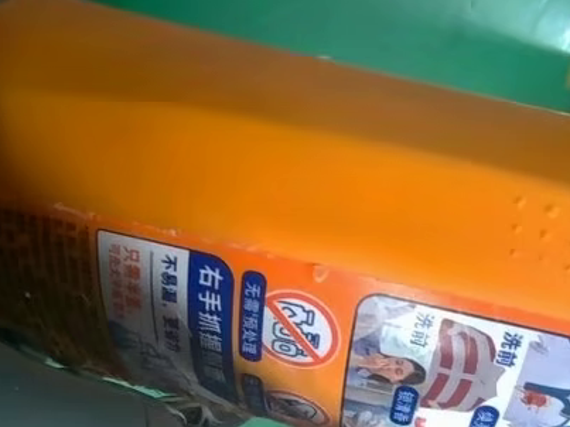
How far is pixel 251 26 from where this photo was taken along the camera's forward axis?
25.6 cm

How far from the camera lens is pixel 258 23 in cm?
25.7

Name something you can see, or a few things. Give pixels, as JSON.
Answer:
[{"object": "label", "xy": [384, 373]}, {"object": "bottle", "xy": [456, 204]}]

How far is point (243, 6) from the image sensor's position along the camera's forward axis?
0.820ft

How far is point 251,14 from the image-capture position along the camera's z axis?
254 millimetres
